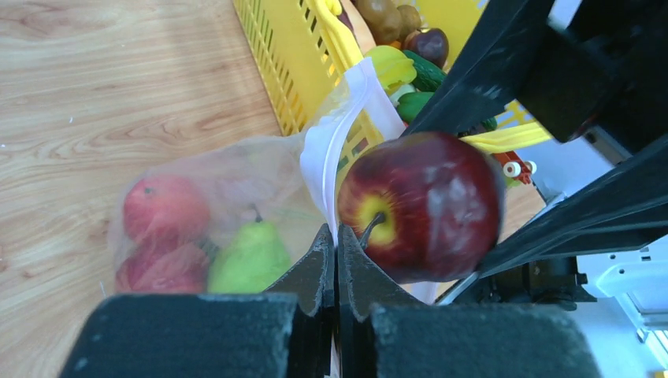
Of the two, the spot at pixel <536, 298> and the spot at pixel <75, 109>, which is closest to the camera? Reply in plain English.
The spot at pixel <75, 109> sits closer.
Of the two, the spot at pixel <457, 298> and the spot at pixel <595, 224>, which is closest to the camera? Reply in plain English.
The spot at pixel <595, 224> sits closer.
Of the two, the spot at pixel <176, 261> and the spot at pixel <218, 67>, which is closest to the camera? Reply in plain English.
The spot at pixel <176, 261> sits closer.
So how far away from us is the spot at pixel <601, 213> in this picture? Reply in plain English.
It's roughly 11.8 centimeters from the lens.
Can you estimate how far the spot at pixel <457, 298> is from the spot at pixel <218, 67>? Reply in plain English.
Around 49.2 centimeters.
How long would a straight line from the spot at pixel <176, 261> to the spot at pixel <601, 213> be? Reply in plain English.
30.1 centimeters
